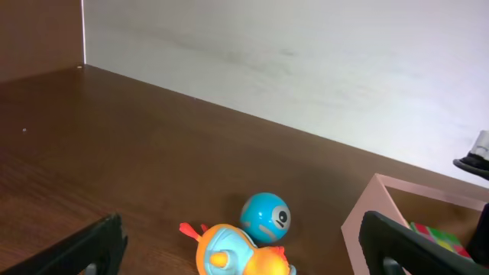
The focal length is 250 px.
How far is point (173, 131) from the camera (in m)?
0.478
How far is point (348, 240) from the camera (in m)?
0.329
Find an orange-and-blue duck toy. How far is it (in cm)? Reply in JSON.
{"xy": [230, 256], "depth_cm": 22.0}
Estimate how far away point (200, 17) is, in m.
0.570
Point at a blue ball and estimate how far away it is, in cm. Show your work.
Pixel: (265, 213)
Edge pixels: (247, 201), (284, 234)
Span in the image = sqrt((284 - 247)^2 + (234 - 201)^2) = 50 px
True span: about 5.3 cm
Distance = focal length * true span / span in the image = 250 * 5.3 / 50 = 26.5 cm
